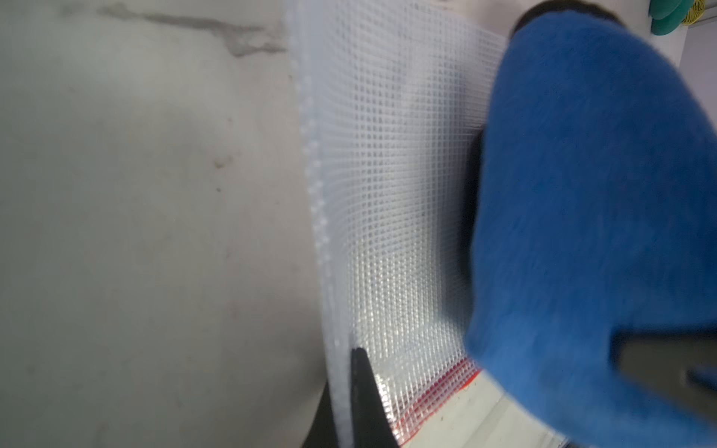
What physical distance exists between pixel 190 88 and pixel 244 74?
0.01 meters

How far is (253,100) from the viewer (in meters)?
0.07

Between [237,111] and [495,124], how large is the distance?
8.3cm

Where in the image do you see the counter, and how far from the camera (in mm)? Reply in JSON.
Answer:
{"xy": [136, 213], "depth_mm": 59}

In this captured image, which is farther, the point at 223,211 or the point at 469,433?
the point at 469,433

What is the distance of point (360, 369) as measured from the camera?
0.265ft

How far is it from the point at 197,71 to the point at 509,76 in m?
0.10

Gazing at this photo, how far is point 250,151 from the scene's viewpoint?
7.1 cm

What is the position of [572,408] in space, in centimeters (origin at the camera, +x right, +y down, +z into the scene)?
(7.4, 6.0, 8.5)

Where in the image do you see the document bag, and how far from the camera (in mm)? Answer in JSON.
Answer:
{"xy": [391, 193], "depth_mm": 95}

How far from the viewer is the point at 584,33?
7.9 centimetres

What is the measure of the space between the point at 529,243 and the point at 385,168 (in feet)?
0.17

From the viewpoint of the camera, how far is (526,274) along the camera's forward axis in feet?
0.27

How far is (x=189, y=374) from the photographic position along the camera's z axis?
6.9 centimetres

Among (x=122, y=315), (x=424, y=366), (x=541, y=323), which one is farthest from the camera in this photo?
(x=424, y=366)

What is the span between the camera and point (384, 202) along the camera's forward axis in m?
0.10

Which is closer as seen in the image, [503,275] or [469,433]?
[503,275]

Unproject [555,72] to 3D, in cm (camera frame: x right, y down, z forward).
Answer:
(6.4, -4.4, 8.0)

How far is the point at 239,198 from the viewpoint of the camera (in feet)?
0.23
